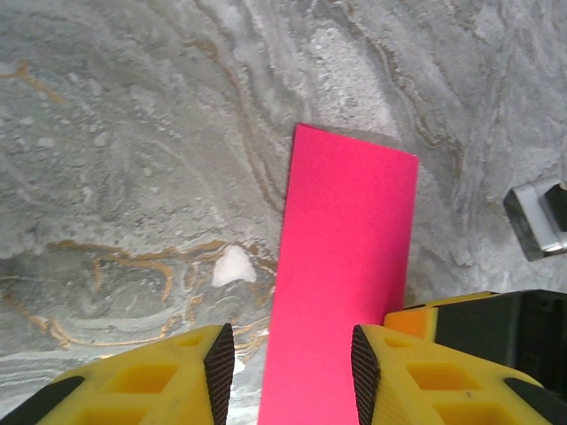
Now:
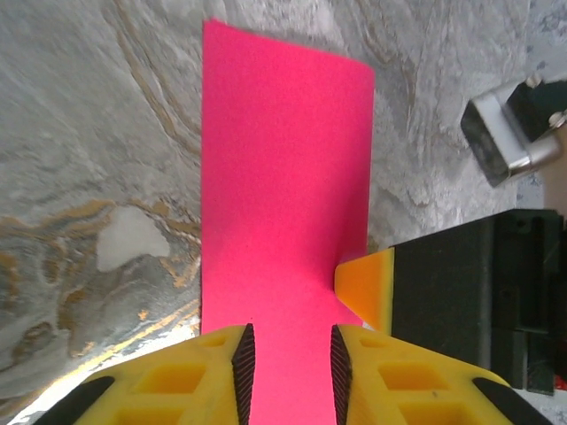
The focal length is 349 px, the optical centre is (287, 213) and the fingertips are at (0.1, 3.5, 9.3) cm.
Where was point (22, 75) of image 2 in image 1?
[192, 164]
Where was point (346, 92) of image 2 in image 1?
[394, 174]
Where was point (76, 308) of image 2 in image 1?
[196, 308]
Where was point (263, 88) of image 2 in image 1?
[331, 170]
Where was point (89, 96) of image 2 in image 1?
[223, 175]
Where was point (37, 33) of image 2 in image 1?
[203, 140]
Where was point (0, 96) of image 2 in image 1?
[179, 176]
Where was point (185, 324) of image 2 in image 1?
[259, 333]
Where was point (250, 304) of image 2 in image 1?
[307, 329]
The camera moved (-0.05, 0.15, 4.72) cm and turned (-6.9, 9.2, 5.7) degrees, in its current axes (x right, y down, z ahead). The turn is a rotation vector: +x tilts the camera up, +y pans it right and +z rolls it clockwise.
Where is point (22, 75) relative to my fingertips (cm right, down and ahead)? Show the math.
Same point in image 1: (192, 164)
Lens distortion: small
Without the rotation = (192, 164) rotated by (6.9, -9.2, -5.7) degrees = (118, 129)
Parallax in x = 118 - 22 = 96 px
Pixels from centre = 118 - 287 = -169 px
Depth = (focal length * move right - pixels from centre * move ahead) / parallax = (349 * (-0.05) - (-169) * 4.72) / 96 = (-17.45 - (-797.68)) / 96 = 780.23 / 96 = 8.1 cm
Right of the camera = (x - centre x) * depth / focal length = (22 - 287) * 8.1 / 349 = -6.2 cm
Down from the camera = (y - centre y) * depth / focal length = (75 - 213) * 8.1 / 349 = -3.2 cm
From the fingertips = (right, down, depth) - fingertips = (-6.2, -3.2, 8.1) - (0.1, 3.5, 9.3) = (-6.3, -6.7, -1.2) cm
Between the fingers? no
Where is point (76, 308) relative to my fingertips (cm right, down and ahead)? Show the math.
Same point in image 1: (196, 308)
Lens distortion: small
Without the rotation = (196, 308) rotated by (6.9, -9.2, -5.7) degrees = (145, 279)
Parallax in x = 145 - 76 = 69 px
Pixels from centre = 145 - 287 = -142 px
Depth = (focal length * move right - pixels from centre * move ahead) / parallax = (349 * (-0.05) - (-142) * 4.72) / 69 = (-17.45 - (-670.24)) / 69 = 652.79 / 69 = 9.5 cm
Right of the camera = (x - centre x) * depth / focal length = (76 - 287) * 9.5 / 349 = -5.7 cm
Down from the camera = (y - centre y) * depth / focal length = (308 - 213) * 9.5 / 349 = 2.6 cm
From the fingertips = (right, down, depth) - fingertips = (-5.7, 2.6, 9.5) - (0.1, 3.5, 9.3) = (-5.8, -0.9, 0.2) cm
Between the fingers? no
